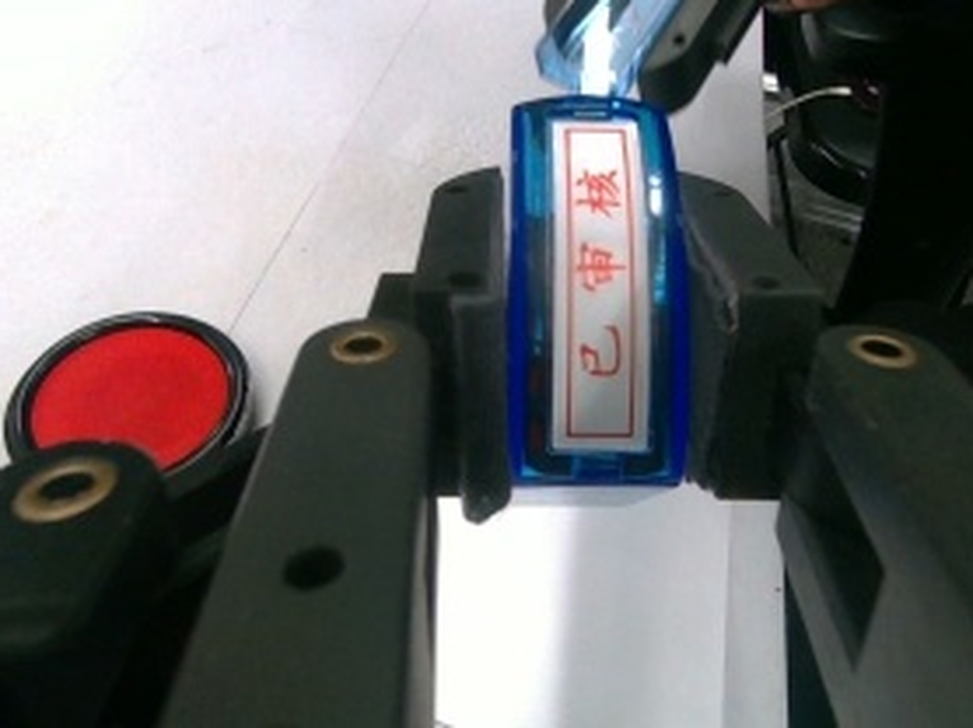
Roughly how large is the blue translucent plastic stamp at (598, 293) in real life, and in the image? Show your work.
Actual span ~ 4.3 cm
Opposite edges: (598, 99), (598, 484)
Span in the image = 484 - 99 = 385 px
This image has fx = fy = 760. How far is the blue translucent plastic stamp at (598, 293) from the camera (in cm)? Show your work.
Distance from the camera = focal length * actual span / span in the image = 760 * 4.3 / 385 = 8.5 cm
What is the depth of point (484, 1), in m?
0.443
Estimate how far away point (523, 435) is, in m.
0.086
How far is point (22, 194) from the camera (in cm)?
29.3
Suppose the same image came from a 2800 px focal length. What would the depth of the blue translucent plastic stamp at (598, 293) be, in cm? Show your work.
Distance from the camera = focal length * actual span / span in the image = 2800 * 4.3 / 385 = 31.3 cm
